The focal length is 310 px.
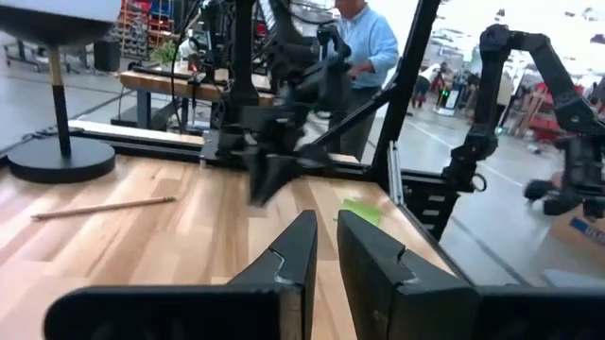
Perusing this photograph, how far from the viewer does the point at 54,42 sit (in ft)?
1.528

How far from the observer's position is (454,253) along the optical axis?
211.3cm

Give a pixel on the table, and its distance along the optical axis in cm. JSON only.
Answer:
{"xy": [217, 236], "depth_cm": 45.5}

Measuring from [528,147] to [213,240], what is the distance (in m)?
6.365

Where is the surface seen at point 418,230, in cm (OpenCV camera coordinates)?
(21.7, 11.2, 58.3)

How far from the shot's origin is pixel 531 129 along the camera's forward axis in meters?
5.091

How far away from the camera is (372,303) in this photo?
2.72 inches

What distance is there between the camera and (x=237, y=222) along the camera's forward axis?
1.636ft

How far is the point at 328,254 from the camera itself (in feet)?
1.524

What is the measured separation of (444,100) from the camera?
473.8 cm

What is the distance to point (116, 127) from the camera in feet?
2.489

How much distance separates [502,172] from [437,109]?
132.5 centimetres

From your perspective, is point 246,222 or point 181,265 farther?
point 246,222

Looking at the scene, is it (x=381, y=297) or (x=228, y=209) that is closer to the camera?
(x=381, y=297)

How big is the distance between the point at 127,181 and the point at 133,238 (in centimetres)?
17.7

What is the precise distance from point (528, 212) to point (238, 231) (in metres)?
3.532

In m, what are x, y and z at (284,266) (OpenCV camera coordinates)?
(-0.004, 0.020, 0.065)

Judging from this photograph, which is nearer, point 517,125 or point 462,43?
point 462,43
